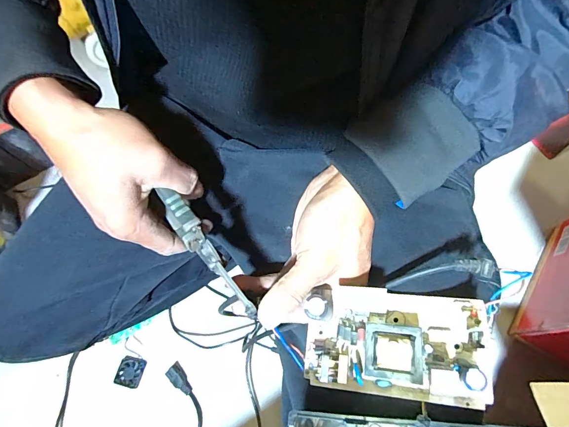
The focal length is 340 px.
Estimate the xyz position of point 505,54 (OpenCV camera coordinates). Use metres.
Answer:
(0.148, -0.106, 0.224)

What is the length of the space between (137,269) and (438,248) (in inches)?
13.00

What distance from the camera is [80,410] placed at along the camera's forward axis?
0.66 metres

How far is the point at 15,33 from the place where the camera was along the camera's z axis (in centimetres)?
23.3

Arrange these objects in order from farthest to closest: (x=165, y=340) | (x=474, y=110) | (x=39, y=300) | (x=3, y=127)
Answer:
(x=3, y=127)
(x=165, y=340)
(x=39, y=300)
(x=474, y=110)

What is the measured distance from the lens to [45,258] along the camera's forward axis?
0.37m

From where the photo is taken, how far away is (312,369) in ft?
0.81

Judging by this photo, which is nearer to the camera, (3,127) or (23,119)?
(23,119)

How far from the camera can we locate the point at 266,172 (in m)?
0.33

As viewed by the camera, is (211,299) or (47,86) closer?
(47,86)

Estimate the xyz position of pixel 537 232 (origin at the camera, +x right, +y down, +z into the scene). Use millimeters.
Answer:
(586, 44, 764)

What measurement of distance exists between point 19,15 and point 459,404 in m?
0.40

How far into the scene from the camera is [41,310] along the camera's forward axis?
1.226 feet

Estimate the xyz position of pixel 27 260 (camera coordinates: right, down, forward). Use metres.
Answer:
(-0.275, 0.050, 0.371)

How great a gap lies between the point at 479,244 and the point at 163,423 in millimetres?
659

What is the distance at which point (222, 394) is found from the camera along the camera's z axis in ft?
2.17

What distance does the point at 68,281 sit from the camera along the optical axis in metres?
0.38

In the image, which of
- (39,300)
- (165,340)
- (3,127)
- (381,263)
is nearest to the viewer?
(381,263)

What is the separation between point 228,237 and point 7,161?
813 mm

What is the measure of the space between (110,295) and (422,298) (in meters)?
0.34

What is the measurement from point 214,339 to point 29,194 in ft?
2.02

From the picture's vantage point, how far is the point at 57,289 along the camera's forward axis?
0.37 meters

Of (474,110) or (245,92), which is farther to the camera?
(245,92)
